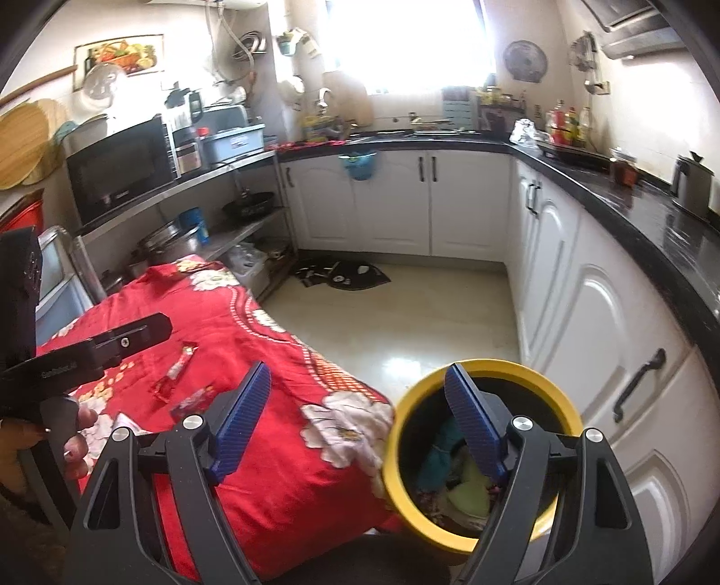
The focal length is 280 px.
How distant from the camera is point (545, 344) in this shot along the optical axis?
1.985 feet

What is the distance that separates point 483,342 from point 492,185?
2.452 feet

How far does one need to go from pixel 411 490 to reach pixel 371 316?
964 mm

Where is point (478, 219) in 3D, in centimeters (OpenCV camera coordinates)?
(61.7, -38.9, 128.1)

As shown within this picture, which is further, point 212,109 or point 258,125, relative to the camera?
point 258,125

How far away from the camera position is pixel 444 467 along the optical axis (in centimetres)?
37.8

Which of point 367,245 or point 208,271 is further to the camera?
point 367,245

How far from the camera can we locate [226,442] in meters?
0.07

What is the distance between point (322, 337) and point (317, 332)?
0.144ft

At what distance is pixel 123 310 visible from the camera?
0.49m

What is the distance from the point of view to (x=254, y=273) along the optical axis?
4.401ft

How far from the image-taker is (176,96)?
2.522 feet

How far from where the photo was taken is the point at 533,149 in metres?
0.88

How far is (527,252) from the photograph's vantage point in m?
0.88

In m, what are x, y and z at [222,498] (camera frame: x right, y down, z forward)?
(-0.132, 0.198, 0.190)

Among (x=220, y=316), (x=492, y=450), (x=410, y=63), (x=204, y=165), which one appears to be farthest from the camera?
(x=410, y=63)

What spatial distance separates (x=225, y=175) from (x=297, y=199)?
0.54m

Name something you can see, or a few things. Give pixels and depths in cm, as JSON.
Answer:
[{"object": "yellow bin", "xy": [421, 465], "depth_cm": 39.5}]
